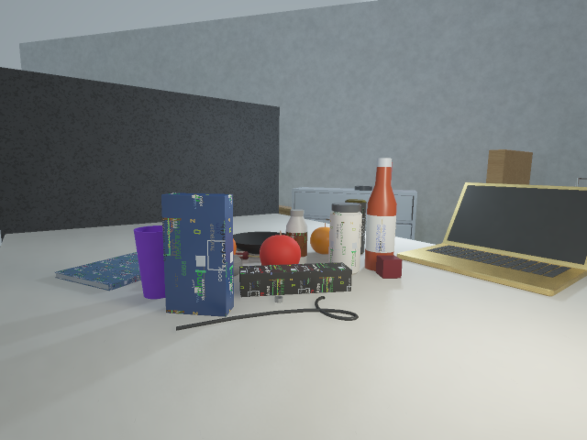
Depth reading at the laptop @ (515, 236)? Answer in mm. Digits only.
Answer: 828
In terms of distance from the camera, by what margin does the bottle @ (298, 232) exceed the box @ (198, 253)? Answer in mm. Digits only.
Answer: 276
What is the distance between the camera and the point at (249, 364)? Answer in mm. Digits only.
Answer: 369
